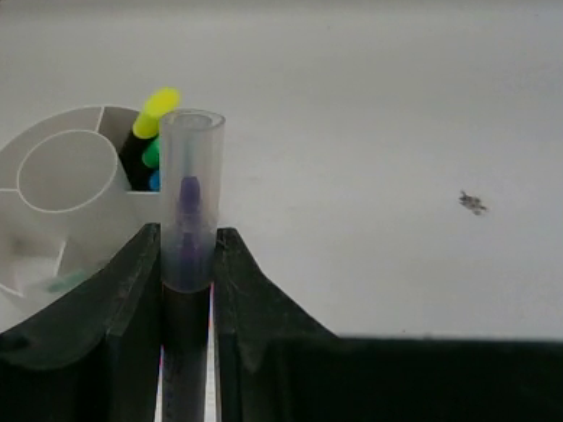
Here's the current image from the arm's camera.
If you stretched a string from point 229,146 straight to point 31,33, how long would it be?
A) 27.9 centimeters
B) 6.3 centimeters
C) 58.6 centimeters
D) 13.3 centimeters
A

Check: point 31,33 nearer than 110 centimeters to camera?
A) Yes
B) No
A

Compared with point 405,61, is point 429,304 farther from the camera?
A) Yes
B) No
B

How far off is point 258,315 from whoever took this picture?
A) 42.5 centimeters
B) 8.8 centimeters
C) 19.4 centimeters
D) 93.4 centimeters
B

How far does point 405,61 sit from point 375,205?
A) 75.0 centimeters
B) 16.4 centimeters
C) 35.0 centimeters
B

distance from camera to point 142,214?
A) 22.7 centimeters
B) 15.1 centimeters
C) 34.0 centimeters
C

